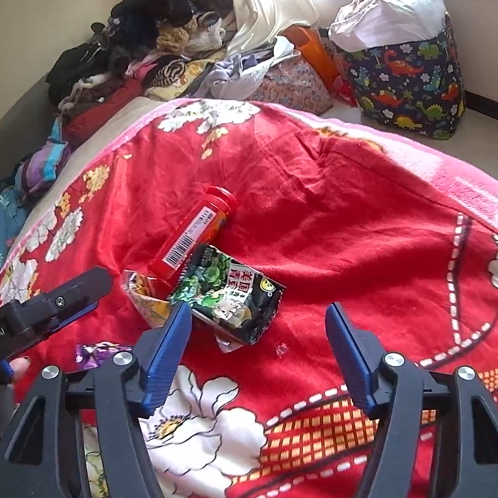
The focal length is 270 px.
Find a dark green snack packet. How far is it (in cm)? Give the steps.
Location: (228, 294)
Opposite edges: (210, 325), (244, 264)
Apparent span = √((244 - 210)² + (325 - 264)²) = 70 px
Physical span ≈ 4.4 cm
Distance from the camera = focal length × physical span / apparent span = 270 × 4.4 / 70 = 17.0 cm
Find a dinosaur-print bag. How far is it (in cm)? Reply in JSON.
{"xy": [407, 83], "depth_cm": 71.5}
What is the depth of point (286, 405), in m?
0.124
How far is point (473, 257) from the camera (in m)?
0.125
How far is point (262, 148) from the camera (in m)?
0.244
